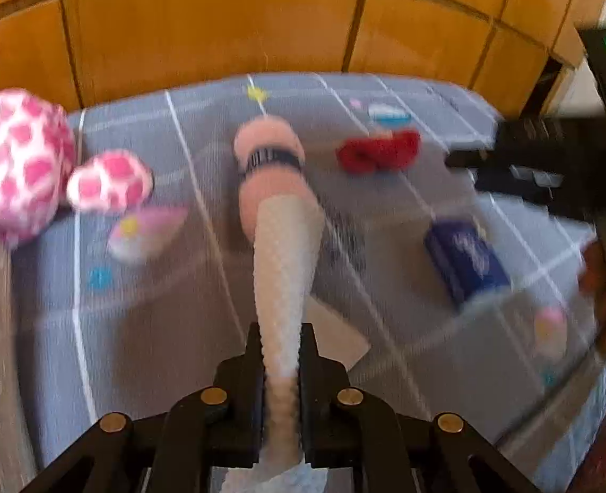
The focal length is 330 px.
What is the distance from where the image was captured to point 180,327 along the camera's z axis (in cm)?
17.7

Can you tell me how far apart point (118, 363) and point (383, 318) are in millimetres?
167

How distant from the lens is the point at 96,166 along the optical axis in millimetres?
191

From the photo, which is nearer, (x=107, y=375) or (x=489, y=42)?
(x=107, y=375)

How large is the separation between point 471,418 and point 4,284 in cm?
30.3

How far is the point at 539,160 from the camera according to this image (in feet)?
0.436

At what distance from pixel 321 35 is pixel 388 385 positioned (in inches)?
17.77

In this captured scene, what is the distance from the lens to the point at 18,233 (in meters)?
0.170

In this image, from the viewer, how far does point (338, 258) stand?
0.763ft

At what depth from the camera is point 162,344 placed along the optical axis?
0.168 m

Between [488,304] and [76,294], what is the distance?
304mm

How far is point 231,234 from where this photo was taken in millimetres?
225

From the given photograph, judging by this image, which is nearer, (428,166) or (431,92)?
(428,166)

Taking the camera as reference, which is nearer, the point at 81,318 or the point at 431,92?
the point at 81,318

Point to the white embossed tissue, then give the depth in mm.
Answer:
[285, 269], 121 mm

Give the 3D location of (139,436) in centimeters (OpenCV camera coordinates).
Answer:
(-3.8, 4.5, 6.0)

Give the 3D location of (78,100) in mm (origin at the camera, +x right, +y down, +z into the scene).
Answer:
(-282, -188, 312)

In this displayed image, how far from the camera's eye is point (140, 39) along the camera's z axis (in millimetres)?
296
